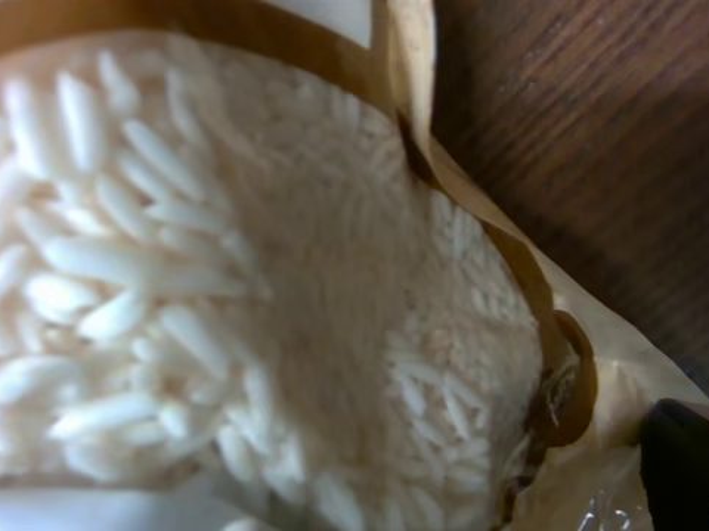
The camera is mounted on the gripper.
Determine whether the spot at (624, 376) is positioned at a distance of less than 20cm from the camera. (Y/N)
Y.

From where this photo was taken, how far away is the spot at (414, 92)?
Around 7.4cm.

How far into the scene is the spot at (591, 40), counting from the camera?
Around 7.5cm.

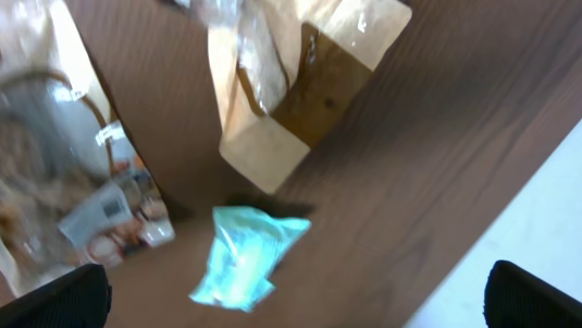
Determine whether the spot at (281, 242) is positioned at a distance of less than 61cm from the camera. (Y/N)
Y.

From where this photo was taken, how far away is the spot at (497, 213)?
Around 47.2cm.

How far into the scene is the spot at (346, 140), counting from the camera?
Around 32.0cm.

